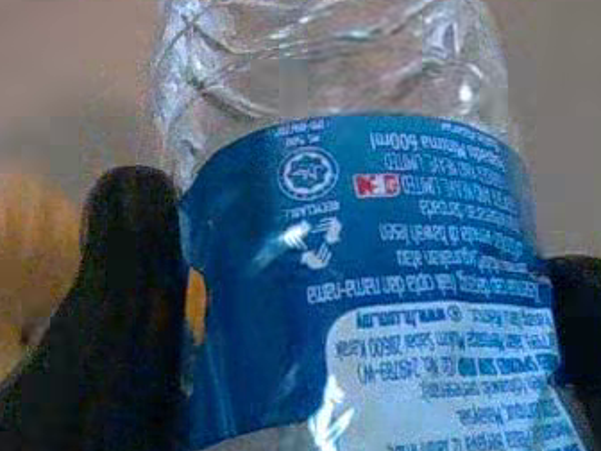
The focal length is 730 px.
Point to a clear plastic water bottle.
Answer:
(353, 276)

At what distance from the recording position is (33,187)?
1.289ft

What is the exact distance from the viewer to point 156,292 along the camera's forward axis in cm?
7.9

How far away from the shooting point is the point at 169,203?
3.61 inches

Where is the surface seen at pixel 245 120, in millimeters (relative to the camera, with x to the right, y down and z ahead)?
(-7, -14, 94)

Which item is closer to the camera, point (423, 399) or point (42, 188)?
point (423, 399)

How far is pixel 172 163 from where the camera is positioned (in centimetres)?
10.0

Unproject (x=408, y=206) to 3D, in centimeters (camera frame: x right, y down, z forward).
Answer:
(1.2, -0.2, 7.9)

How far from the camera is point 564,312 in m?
0.087

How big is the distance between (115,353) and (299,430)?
1.9cm

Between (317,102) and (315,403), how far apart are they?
0.038 meters

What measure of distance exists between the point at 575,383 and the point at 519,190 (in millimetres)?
25

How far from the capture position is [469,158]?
0.286 feet

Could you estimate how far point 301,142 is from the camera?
8.3 centimetres

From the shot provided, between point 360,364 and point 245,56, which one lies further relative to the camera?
point 245,56

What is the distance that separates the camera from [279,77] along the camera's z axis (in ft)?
0.314

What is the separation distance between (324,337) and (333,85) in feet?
0.116

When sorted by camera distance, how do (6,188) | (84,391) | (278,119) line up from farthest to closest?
1. (6,188)
2. (278,119)
3. (84,391)
